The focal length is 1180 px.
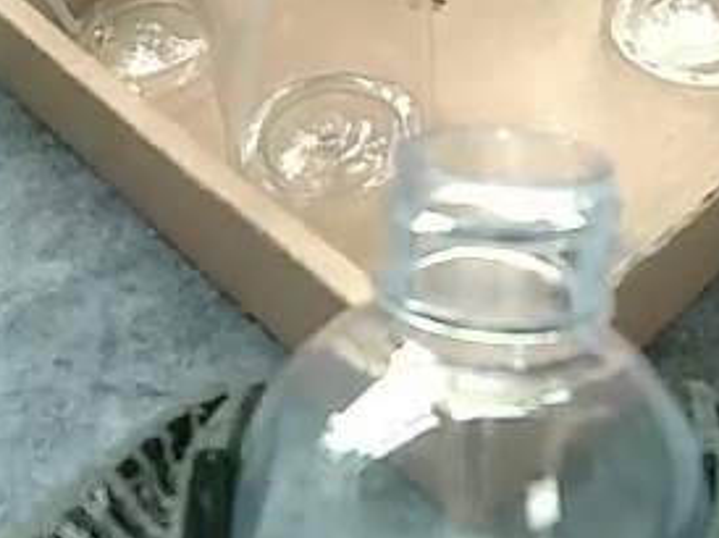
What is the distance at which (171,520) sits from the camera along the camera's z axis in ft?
0.353

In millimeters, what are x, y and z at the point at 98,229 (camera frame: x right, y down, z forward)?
(-53, -8, 241)

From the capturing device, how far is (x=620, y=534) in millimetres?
103

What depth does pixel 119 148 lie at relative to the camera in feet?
0.713

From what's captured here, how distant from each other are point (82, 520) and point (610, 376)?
48mm

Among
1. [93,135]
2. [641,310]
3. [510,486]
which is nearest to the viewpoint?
[510,486]

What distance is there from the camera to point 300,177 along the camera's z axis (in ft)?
0.772

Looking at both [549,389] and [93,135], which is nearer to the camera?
[549,389]

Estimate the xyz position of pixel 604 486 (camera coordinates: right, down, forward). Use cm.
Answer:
(2.1, 1.9, 10.3)

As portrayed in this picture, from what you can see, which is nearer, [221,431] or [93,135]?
[221,431]

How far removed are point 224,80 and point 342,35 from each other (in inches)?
1.10

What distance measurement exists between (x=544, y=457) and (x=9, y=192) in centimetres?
17.5

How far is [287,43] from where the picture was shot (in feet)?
0.658

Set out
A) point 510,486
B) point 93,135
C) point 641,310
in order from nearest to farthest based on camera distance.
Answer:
1. point 510,486
2. point 641,310
3. point 93,135

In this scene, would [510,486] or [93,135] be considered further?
[93,135]

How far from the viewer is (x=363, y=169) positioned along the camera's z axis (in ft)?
0.769

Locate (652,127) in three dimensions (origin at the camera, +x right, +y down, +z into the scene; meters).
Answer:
(0.061, -0.029, 0.242)

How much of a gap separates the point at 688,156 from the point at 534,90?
3.6 cm

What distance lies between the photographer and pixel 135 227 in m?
0.241

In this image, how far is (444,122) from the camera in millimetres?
249

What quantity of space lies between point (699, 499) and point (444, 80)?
0.160m

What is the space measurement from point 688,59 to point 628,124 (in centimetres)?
1.9

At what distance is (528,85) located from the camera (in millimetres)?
252
